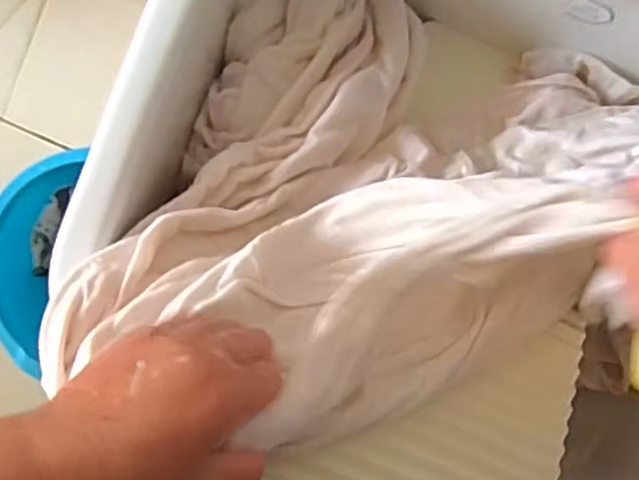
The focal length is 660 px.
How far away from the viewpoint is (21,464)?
0.25m

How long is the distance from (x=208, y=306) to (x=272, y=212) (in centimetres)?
11.2

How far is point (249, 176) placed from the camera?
46.9 cm

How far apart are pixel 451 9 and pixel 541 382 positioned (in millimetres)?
293

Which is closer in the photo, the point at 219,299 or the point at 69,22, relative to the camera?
the point at 219,299

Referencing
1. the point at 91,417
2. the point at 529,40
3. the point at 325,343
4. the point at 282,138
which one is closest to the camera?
the point at 91,417

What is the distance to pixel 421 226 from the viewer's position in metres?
0.44

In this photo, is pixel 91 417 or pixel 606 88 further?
pixel 606 88

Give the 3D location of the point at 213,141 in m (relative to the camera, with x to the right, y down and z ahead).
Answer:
(-0.084, -0.075, 0.522)

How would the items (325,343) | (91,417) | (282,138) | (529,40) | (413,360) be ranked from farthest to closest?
(529,40), (282,138), (413,360), (325,343), (91,417)

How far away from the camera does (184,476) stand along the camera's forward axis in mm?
283

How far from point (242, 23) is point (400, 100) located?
0.431 feet

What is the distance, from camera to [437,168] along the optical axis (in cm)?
50.2

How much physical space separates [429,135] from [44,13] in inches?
36.52

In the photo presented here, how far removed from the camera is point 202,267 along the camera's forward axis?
16.03 inches

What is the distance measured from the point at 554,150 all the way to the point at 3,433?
0.42 metres

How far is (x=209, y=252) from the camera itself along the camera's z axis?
45.4cm

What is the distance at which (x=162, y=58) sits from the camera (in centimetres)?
41.9

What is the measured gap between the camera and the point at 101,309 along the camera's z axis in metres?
0.38

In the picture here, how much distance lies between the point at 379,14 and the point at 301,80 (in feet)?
0.29

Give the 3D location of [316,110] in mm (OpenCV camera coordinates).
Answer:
(-3, -90, 482)

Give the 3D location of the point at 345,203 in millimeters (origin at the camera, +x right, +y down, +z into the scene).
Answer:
(16, -23, 446)

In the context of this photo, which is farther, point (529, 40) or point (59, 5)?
point (59, 5)
